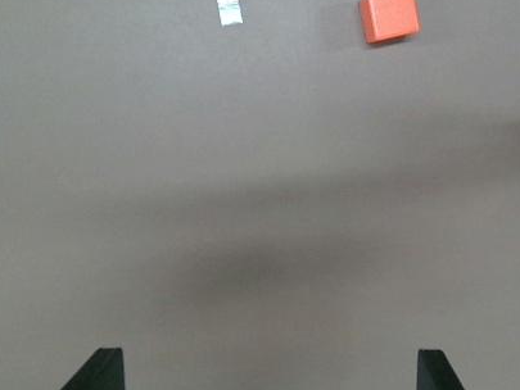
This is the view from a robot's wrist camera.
<question>With respect to the gripper, is the orange cube located on the left or on the right?</question>
<answer>right</answer>
<question>How far in front of the end effector tip, along its axis, is the orange cube? Use cm.</question>
<answer>38.7</answer>
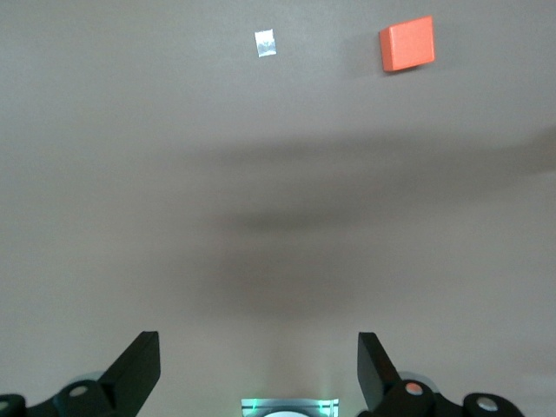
<question>With respect to the gripper, is the orange cube located on the left or on the right?</question>
<answer>right</answer>
<question>How far in front of the end effector tip, along its axis, is the orange cube? Use cm.</question>
<answer>25.0</answer>
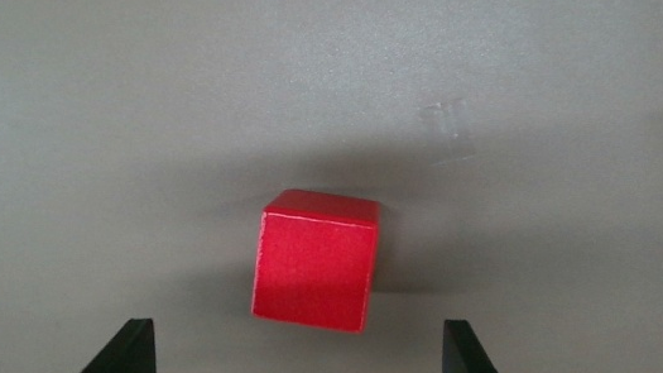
<question>How far in front of the end effector tip, along its axis, is the small deep red matte cube? Use cm.</question>
<answer>4.2</answer>
